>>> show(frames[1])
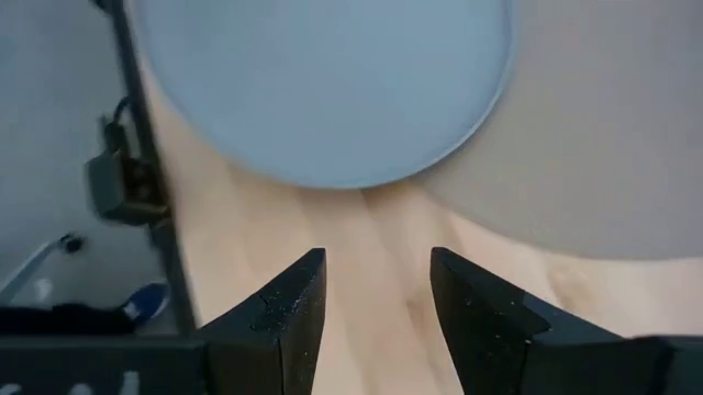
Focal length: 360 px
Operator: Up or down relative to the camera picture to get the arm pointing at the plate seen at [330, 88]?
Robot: up
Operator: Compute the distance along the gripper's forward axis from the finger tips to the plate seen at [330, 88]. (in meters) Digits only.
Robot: 0.193
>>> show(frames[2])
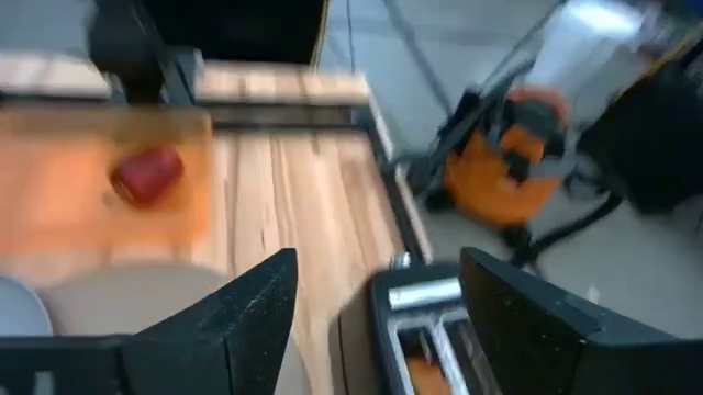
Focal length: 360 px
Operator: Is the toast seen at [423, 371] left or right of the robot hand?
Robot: right
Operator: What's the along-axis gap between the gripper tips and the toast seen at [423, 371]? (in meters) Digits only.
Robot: 0.121
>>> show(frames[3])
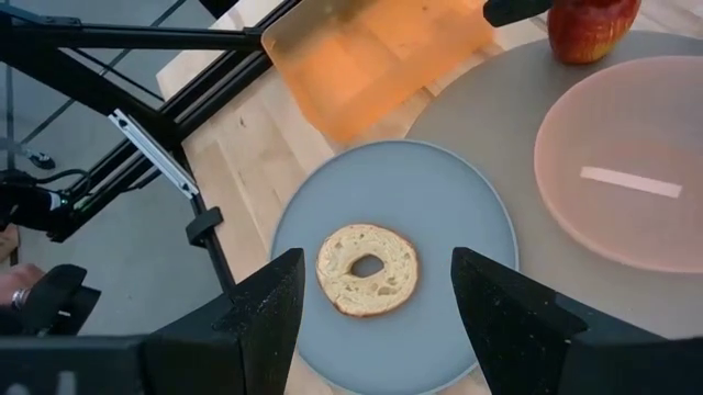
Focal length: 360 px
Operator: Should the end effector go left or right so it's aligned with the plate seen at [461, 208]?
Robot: right
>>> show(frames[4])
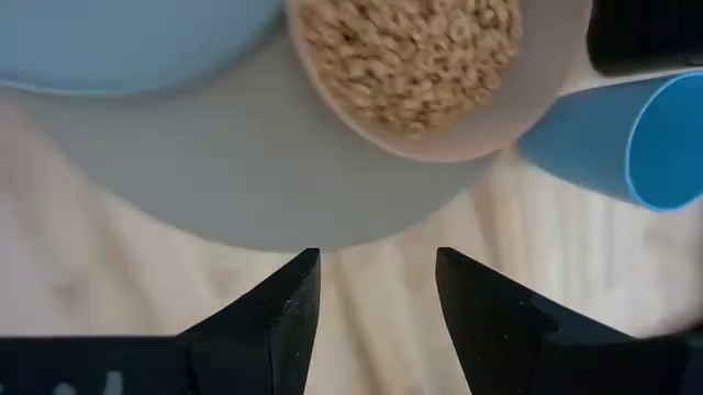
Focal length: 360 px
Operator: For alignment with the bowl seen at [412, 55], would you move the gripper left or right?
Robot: right
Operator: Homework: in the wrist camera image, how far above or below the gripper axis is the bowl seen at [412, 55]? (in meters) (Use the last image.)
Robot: up by 0.062
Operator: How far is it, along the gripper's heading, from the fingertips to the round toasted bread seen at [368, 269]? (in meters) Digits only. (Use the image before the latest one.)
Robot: 0.230
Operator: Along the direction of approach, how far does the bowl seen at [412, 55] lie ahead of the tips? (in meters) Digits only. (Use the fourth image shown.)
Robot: 0.133
